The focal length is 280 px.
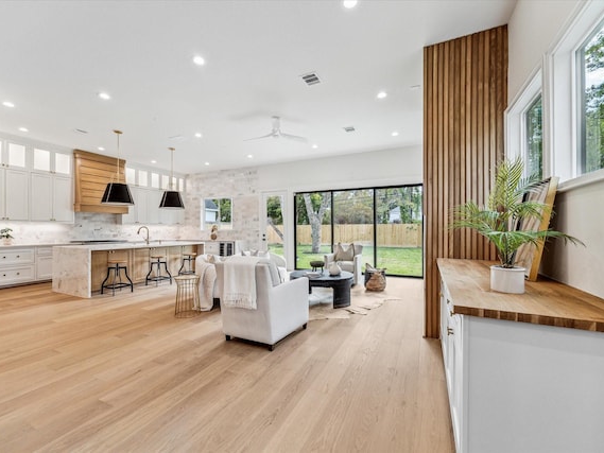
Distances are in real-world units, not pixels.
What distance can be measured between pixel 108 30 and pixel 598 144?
394cm

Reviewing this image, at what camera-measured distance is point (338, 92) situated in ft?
13.5

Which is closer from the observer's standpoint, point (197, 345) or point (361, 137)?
point (197, 345)

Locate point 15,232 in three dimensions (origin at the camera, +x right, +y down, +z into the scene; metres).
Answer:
(-6.28, 0.14, 6.00)

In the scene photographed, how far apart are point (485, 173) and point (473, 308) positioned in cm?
225

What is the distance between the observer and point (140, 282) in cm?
607

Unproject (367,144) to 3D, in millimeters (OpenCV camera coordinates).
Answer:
(1520, -1902, 6610)

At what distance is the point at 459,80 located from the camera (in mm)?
3027

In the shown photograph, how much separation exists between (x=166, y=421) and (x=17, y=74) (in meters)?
4.49

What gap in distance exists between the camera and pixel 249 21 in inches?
104

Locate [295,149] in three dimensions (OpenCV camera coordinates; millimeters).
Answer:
(-163, -1869, 6798)

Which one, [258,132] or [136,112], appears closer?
[136,112]

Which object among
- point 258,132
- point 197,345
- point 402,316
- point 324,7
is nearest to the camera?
point 324,7

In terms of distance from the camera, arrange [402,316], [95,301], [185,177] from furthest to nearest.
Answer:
[185,177], [95,301], [402,316]

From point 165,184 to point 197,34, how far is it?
730 centimetres

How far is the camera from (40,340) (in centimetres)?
307

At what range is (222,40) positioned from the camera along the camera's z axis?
2890 mm

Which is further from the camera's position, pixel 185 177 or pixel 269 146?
pixel 185 177

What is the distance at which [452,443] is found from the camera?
165cm

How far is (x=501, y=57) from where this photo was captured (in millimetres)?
2868

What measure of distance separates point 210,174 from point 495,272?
29.4 feet

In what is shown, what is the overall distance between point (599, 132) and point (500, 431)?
5.30 feet

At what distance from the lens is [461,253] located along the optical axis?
2982 millimetres
